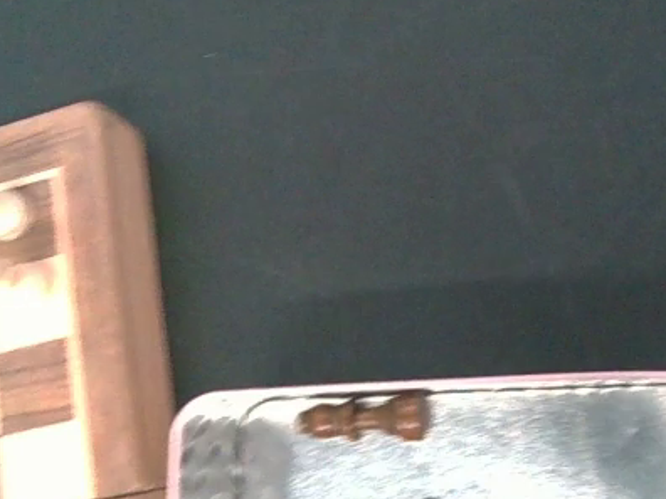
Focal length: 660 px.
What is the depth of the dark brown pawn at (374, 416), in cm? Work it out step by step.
True size ≈ 4.3 cm
Edges: (300, 416), (428, 416)
Apparent size = 428 − 300 = 128 px
Distance = focal length × true size ÷ apparent size = 660 × 4.3 ÷ 128 = 22.2 cm
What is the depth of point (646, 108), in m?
0.230
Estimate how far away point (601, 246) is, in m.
0.226
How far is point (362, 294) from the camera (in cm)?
23.8
